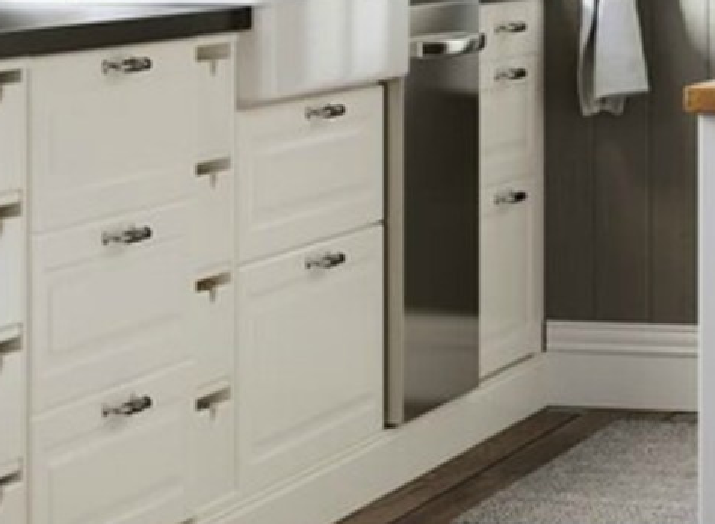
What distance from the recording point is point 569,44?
21.8ft

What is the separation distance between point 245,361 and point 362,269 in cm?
64

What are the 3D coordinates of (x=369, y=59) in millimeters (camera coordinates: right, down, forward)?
(22, -374, 5410)

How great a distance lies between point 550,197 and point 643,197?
213 mm

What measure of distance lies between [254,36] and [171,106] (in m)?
0.36

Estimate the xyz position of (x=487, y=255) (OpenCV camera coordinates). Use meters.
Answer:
(0.28, -0.01, 6.28)

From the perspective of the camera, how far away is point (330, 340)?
210 inches

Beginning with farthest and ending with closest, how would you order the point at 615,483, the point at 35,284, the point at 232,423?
the point at 615,483
the point at 232,423
the point at 35,284

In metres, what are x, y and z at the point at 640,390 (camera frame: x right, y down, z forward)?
(0.64, 0.29, 6.68)

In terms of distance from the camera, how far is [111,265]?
4.33 m

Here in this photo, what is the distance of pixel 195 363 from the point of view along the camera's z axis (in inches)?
185

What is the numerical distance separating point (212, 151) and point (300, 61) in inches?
15.0

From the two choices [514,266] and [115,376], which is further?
[514,266]

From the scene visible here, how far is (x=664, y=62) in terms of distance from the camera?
6.58 metres

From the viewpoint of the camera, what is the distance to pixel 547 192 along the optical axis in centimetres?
669

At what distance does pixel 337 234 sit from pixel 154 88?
95cm

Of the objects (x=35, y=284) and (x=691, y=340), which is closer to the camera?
(x=35, y=284)

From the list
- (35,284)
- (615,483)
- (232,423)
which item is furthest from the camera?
(615,483)

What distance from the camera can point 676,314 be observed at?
6.64 m

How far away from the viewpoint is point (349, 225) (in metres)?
5.43

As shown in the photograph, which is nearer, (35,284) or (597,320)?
(35,284)

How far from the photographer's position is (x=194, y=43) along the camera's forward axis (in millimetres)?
4617

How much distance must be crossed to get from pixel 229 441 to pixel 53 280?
798 mm
